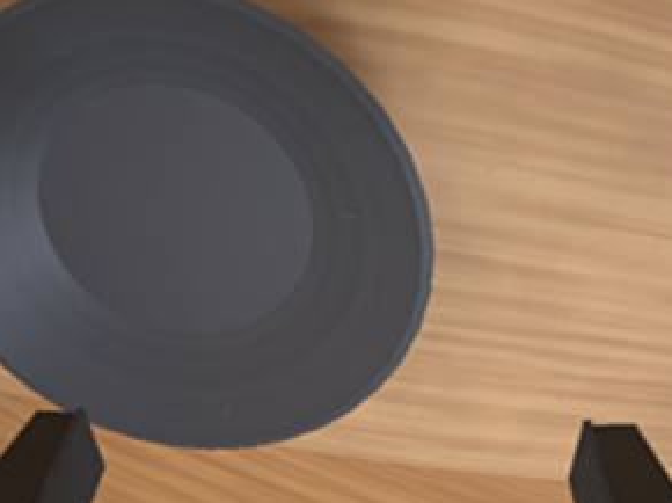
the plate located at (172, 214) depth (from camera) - 19.4 centimeters
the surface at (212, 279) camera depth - 20.6 centimeters
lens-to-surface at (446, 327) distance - 21.4 centimeters
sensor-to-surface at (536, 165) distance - 18.1 centimeters
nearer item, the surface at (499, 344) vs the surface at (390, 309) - The surface at (390, 309)
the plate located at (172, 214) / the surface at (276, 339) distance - 4.9 centimeters
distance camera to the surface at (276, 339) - 21.1 centimeters
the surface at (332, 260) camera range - 19.4 centimeters
